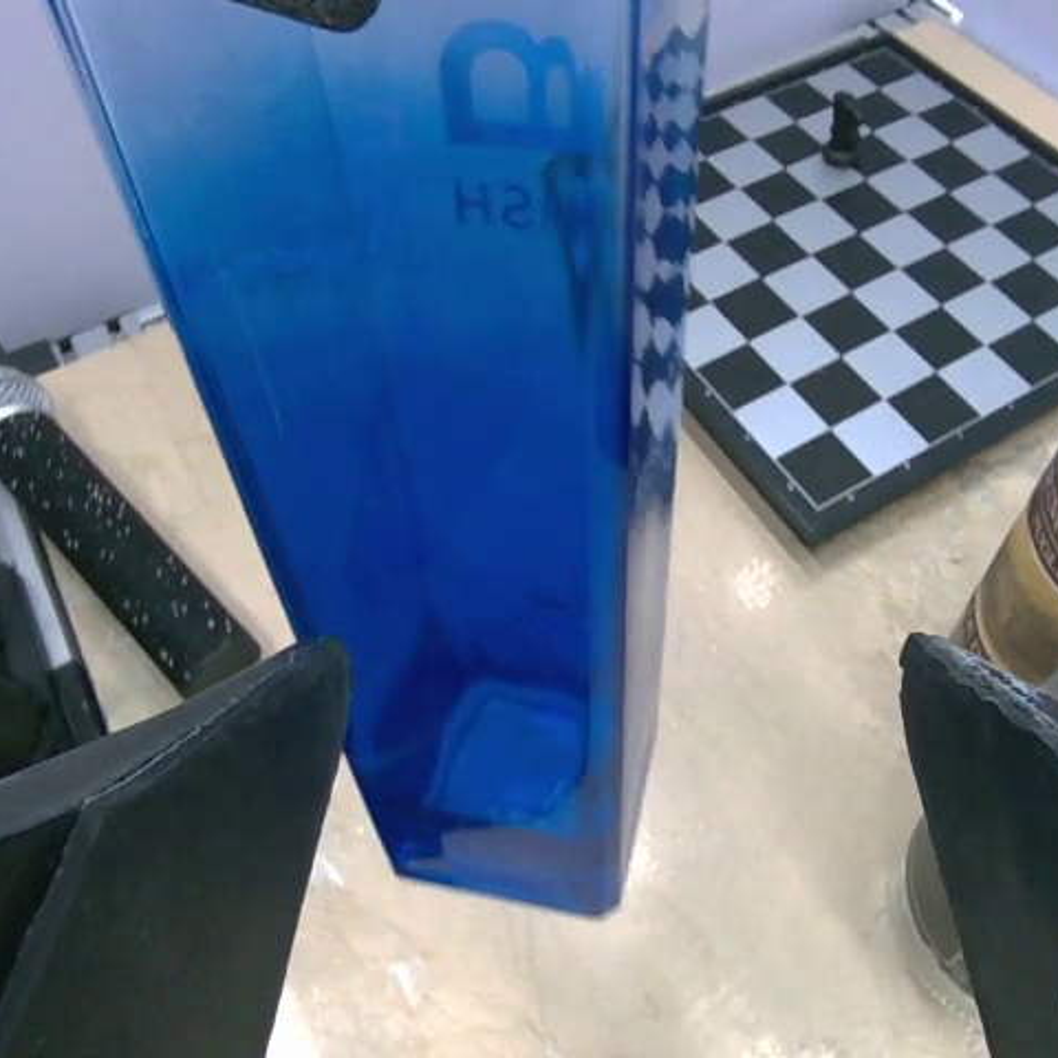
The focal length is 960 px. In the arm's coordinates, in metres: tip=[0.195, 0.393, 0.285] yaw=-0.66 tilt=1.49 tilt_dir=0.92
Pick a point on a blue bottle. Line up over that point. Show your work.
Blue bottle: pixel (406, 181)
Where the gripper would land: (616, 711)
Gap right in the image ≈ -0.017 m
Gap up in the image ≈ 0.011 m
Image right, in the arm's axes = (cos(yaw), sin(yaw)) = (cos(-0.66), sin(-0.66)) = (0.790, -0.613)
Image up, in the arm's axes = (-sin(yaw), cos(yaw)) = (0.613, 0.790)
Move = gap right · image right + gap up · image up = -0.017 · (0.790, -0.613) + 0.011 · (0.613, 0.790) = (-0.007, 0.019) m
Target = tip + move = (0.195, 0.393) + (-0.007, 0.019) = (0.188, 0.412) m
Distance to move = √((-0.007)² + 0.019²) = 0.02025 m
Already lined up (within 0.02 m)? 0.02025 ≥ 0.02, so no
